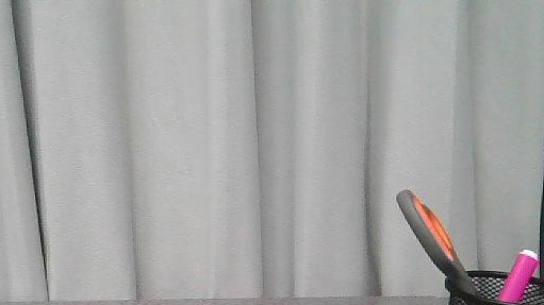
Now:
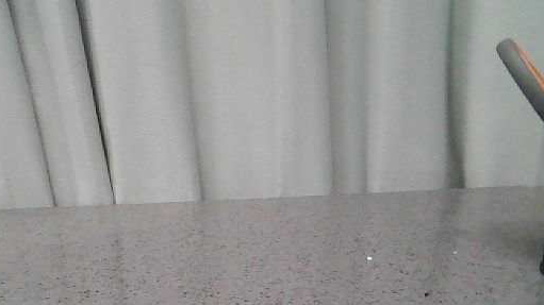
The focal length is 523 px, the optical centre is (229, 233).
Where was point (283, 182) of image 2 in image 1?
[216, 284]
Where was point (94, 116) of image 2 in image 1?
[34, 216]
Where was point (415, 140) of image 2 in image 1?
[337, 252]
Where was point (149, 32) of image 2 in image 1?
[95, 143]
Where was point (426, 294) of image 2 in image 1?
out of view
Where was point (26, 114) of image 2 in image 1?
out of view
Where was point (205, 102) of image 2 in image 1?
[145, 206]
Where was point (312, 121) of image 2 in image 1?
[244, 231]
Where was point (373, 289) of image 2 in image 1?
out of view
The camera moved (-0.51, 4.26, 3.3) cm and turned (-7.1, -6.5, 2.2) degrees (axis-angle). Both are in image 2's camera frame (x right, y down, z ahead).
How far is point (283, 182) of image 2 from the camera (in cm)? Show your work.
Same point in image 1: (216, 284)
Lens distortion: small
Without the rotation = (216, 284) rotated by (7.1, 6.5, -2.2) degrees = (276, 218)
Disparity in y = 218 - 182 = 36 px
Pixels from centre = 218 - 233 = -15 px
Depth = (focal length * move down - pixels from centre * move ahead) / disparity = (523 * 4.26 - (-15) * 3.3) / 36 = (2227.98 - (-49.5)) / 36 = 2277.48 / 36 = 63.3 cm
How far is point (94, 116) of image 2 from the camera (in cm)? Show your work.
Same point in image 1: (34, 216)
Lens distortion: small
Without the rotation = (34, 216) rotated by (7.1, 6.5, -2.2) degrees = (96, 158)
Disparity in y = 158 - 116 = 42 px
Pixels from centre = 158 - 233 = -75 px
Depth = (focal length * move down - pixels from centre * move ahead) / disparity = (523 * 4.26 - (-75) * 3.3) / 42 = (2227.98 - (-247.5)) / 42 = 2475.48 / 42 = 58.9 cm
